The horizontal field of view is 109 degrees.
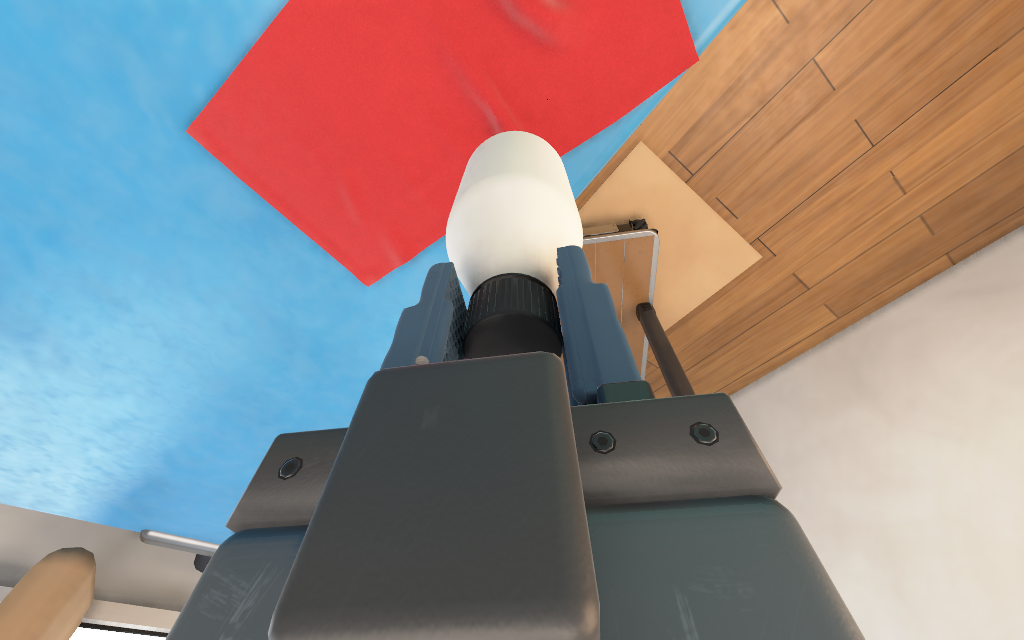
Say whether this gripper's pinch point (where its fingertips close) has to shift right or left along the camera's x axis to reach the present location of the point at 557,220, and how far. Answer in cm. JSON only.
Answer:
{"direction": "right", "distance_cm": 2.3}

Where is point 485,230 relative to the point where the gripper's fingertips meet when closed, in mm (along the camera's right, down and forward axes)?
(-11, -24, 8)

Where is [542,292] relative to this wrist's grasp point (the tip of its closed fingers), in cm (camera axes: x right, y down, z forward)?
(1.3, 0.6, -1.7)

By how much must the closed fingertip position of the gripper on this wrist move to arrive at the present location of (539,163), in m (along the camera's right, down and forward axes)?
(0.016, -0.069, 0.043)

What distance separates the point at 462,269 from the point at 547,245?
0.04 metres

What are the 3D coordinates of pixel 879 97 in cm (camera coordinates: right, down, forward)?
(101.3, -61.4, 101.3)

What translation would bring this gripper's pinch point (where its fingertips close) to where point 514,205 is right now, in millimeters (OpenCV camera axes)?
(2, -36, 11)

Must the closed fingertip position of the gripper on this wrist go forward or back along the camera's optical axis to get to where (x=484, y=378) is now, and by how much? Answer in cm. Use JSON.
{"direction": "back", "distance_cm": 10.4}

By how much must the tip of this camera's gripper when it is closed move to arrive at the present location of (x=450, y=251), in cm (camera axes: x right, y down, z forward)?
(-3.1, -2.0, 3.3)

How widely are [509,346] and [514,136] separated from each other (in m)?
0.16

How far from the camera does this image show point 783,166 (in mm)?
1129

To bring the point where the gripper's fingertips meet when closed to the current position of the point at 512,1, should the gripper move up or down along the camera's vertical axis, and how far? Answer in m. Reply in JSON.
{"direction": "up", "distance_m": 0.270}

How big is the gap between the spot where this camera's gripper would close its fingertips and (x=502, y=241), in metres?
0.02

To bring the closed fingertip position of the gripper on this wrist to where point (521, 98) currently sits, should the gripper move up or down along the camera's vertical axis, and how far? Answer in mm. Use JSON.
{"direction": "up", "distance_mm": 219}

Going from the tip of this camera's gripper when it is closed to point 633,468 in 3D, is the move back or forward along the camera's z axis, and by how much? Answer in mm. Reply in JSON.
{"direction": "back", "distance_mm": 95}

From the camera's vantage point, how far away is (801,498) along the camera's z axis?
139.2 cm

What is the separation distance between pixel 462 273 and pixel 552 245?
4.5 cm

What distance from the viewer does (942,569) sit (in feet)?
3.45

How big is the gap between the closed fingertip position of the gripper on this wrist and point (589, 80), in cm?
33.1

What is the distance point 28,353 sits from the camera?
2.078 ft
